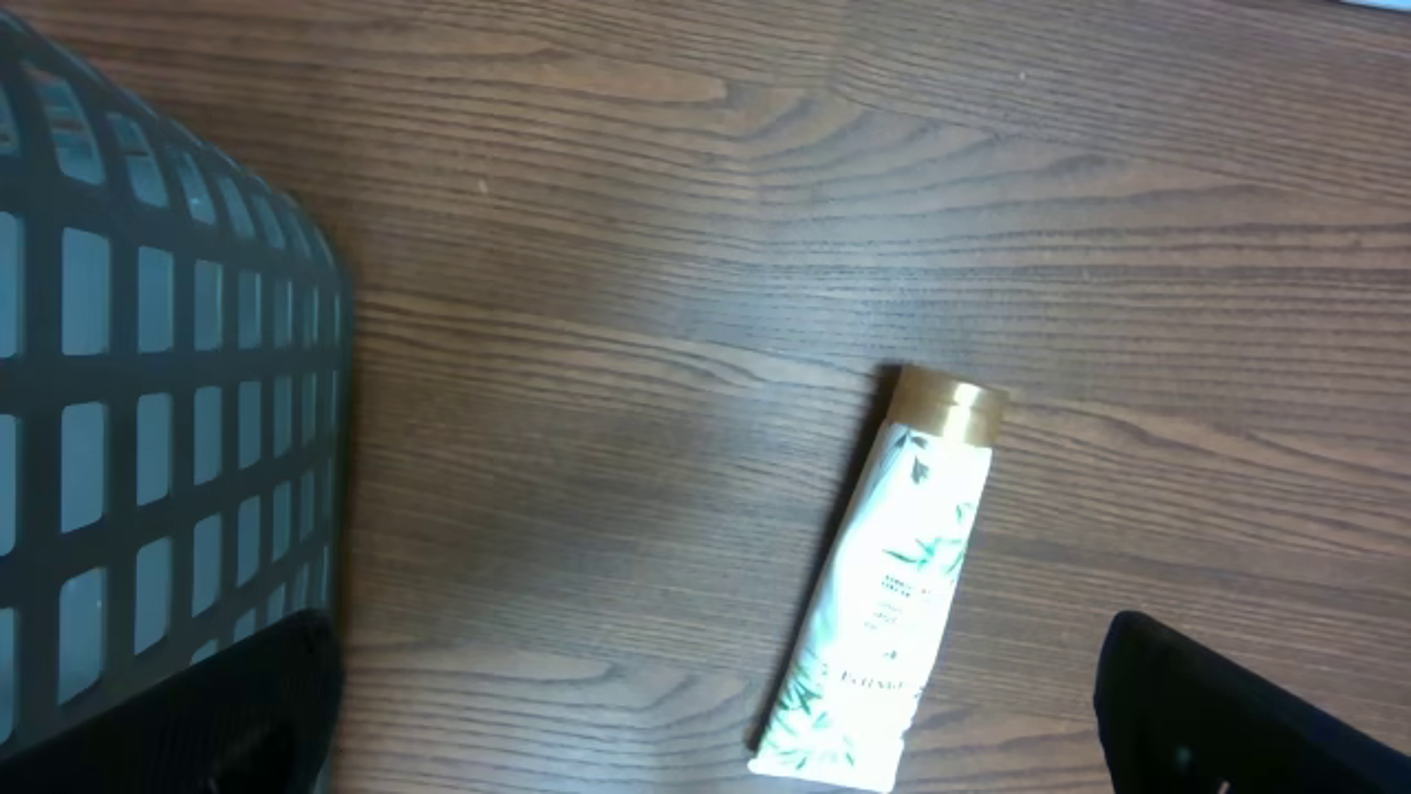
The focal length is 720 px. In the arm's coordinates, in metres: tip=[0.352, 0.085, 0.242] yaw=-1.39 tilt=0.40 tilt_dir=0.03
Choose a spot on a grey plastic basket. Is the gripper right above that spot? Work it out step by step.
Grey plastic basket: pixel (179, 309)
Going straight down, the gripper lands at: (672, 440)
Gap right in the picture ≈ -0.127 m
Gap up in the picture ≈ 0.051 m
Picture right, in the arm's axes = (cos(yaw), sin(yaw)) = (cos(-1.39), sin(-1.39)) = (0.180, -0.984)
Picture up, in the arm's axes = (-sin(yaw), cos(yaw)) = (0.984, 0.180)
Move = gap right × picture right + gap up × picture up = -0.127 × (0.180, -0.984) + 0.051 × (0.984, 0.180) = (0.027, 0.134) m
New position = tip + move = (0.352, 0.085) + (0.027, 0.134) = (0.379, 0.219) m
Distance to move = √(0.027² + 0.134²) = 0.137 m
Lined up (within 0.02 m)? 0.137 ≥ 0.02, so no
